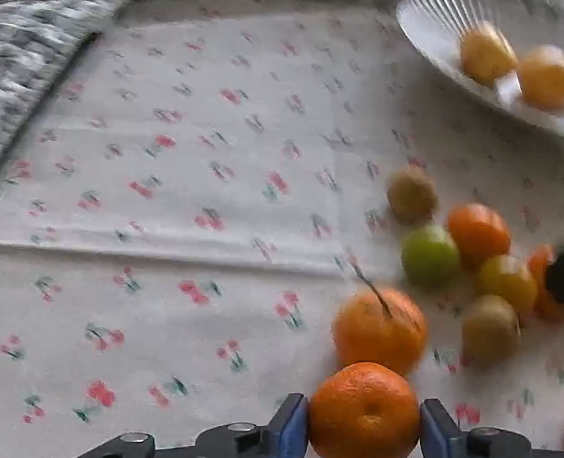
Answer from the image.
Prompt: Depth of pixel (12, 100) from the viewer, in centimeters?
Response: 26.3 cm.

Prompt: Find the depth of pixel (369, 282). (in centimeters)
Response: 23.3 cm.

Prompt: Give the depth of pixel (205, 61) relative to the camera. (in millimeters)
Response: 353 mm.

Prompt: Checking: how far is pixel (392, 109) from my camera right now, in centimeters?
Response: 33.3 cm.

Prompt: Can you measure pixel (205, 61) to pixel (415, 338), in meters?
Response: 0.264 m.

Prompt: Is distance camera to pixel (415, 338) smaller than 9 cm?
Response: No.

